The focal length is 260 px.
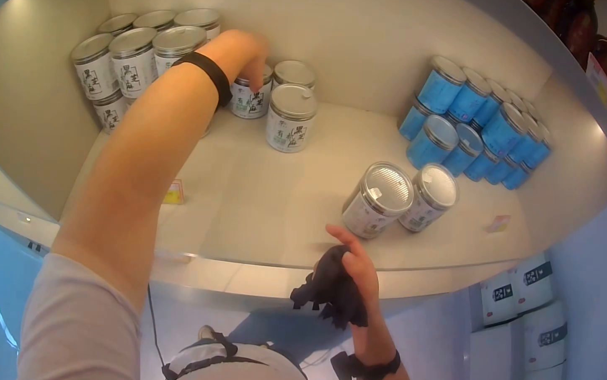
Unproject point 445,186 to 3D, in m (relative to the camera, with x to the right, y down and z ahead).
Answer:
(0.234, -0.004, 0.378)

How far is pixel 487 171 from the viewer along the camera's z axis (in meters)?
0.51

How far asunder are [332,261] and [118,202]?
0.26 m

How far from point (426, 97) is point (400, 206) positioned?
26.8 cm

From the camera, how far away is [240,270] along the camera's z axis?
0.69 m

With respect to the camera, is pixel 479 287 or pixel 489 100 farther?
pixel 479 287

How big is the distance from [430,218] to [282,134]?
0.946ft

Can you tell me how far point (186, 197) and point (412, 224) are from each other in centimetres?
38.5

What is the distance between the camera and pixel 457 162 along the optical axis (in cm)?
49.8

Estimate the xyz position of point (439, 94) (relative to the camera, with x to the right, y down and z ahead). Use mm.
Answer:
(278, -189, 444)

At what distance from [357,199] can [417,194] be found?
10.5 cm

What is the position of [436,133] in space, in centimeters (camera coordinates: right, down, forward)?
(26.7, -10.8, 45.7)

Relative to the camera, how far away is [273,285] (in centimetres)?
71.1

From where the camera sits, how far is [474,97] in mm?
439

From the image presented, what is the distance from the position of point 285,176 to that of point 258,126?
12.3cm

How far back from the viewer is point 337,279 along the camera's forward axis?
0.30 metres

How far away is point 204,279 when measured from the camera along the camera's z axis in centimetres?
62.9

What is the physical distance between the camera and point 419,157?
19.63 inches

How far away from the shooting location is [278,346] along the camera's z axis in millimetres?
1330
